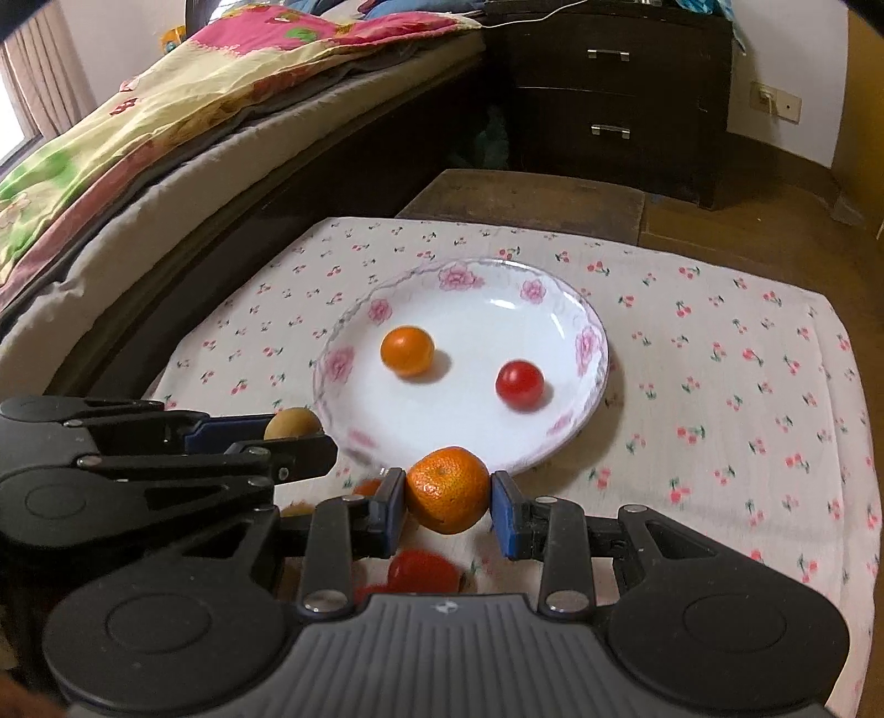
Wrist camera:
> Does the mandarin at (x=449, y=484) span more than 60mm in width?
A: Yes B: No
B
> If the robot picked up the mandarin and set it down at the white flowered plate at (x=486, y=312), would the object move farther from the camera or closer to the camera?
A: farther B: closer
A
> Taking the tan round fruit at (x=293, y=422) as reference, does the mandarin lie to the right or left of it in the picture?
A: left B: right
B
